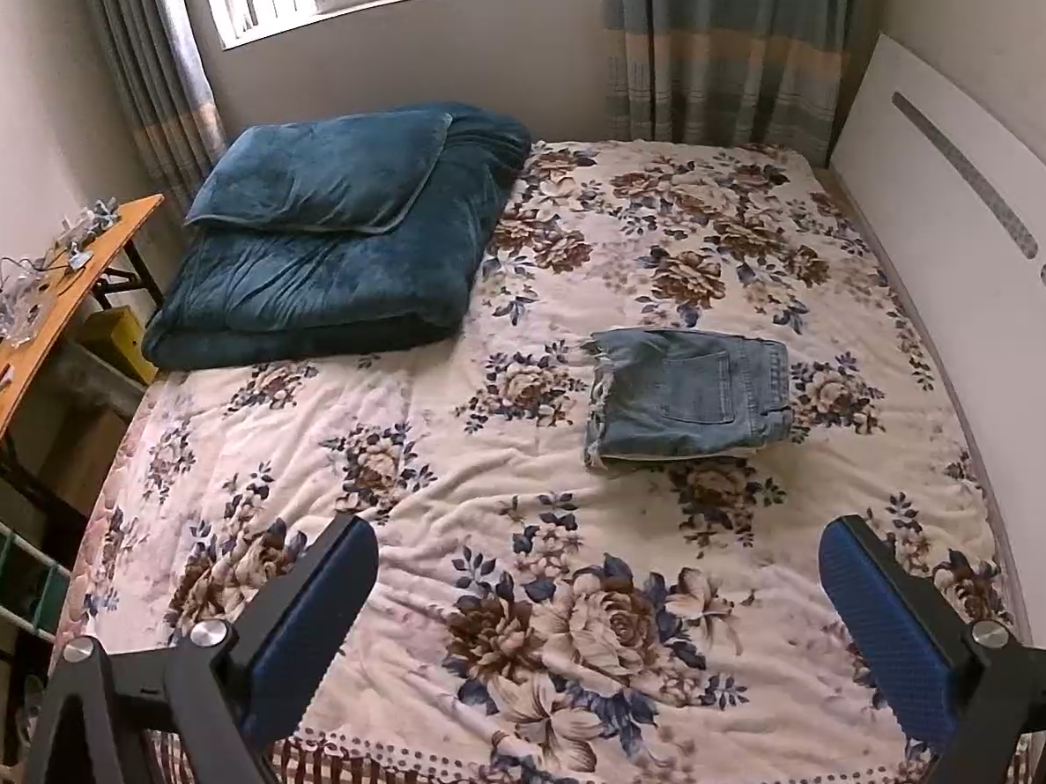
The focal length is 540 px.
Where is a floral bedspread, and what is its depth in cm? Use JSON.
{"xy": [589, 685], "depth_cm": 64.7}
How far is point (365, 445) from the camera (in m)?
0.914
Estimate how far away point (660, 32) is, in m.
1.414
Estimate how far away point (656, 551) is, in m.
0.785
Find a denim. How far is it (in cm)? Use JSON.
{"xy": [671, 395], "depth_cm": 85.0}
